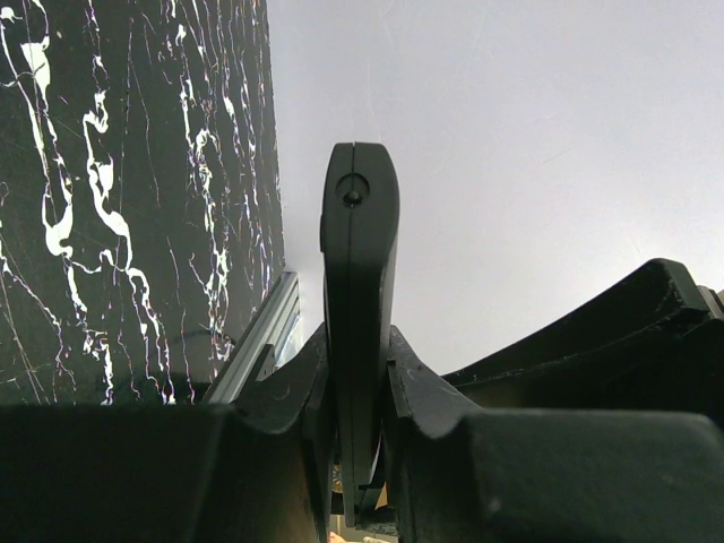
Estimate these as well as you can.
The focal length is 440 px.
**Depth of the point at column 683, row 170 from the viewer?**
26.0 inches

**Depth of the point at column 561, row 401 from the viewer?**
6.6 inches

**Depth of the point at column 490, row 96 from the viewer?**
25.1 inches

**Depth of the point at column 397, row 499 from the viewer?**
3.2 inches

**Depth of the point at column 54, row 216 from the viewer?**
8.1 inches

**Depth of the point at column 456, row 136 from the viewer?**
26.1 inches

